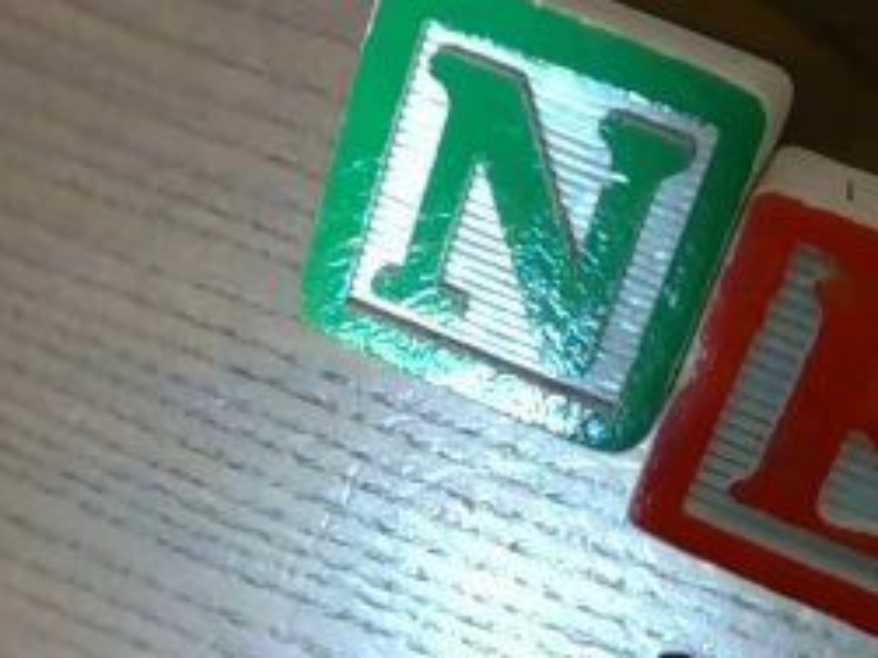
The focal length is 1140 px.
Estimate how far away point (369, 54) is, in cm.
8.2
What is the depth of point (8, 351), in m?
0.13
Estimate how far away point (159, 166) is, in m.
0.12
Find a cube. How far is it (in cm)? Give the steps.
Pixel: (561, 124)
Opposite edges: (348, 122), (715, 269)
Apparent size = sqrt((715 - 348)**2 + (269 - 122)**2) = 395 px
Physical size ~ 2.9 cm
Depth = focal length * physical size / apparent size = 1140 * 2.9 / 395 = 8.4 cm
